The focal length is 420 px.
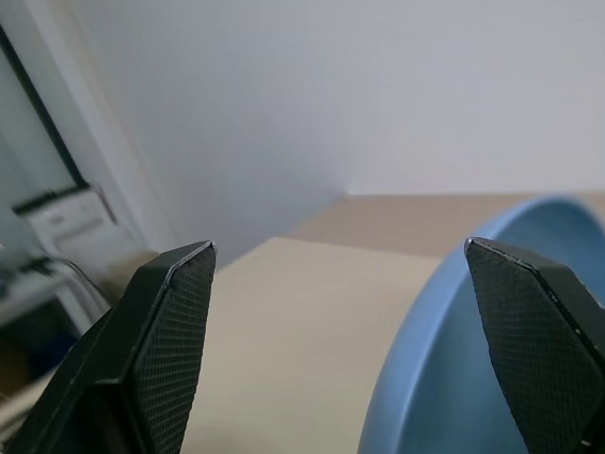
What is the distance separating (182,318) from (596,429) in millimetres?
67

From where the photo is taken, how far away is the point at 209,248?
9.9cm

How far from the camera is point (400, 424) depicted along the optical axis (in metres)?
0.089

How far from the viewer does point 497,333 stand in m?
0.086

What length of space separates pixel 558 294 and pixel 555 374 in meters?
0.013

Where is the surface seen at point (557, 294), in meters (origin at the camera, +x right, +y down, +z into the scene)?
(0.042, 0.011, 0.068)

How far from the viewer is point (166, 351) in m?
0.068

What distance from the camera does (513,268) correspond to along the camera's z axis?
79 millimetres

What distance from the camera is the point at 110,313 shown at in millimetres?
66

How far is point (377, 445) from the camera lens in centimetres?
9.0

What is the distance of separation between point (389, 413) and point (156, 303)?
57mm

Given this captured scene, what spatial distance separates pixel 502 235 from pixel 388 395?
0.059 meters

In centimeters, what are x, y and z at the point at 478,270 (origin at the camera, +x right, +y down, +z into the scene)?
(4.0, 1.0, 9.6)

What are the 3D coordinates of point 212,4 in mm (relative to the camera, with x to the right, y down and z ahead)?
(-180, -445, 839)

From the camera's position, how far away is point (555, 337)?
6.7 cm

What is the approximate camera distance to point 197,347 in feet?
0.276

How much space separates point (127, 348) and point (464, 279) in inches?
3.15
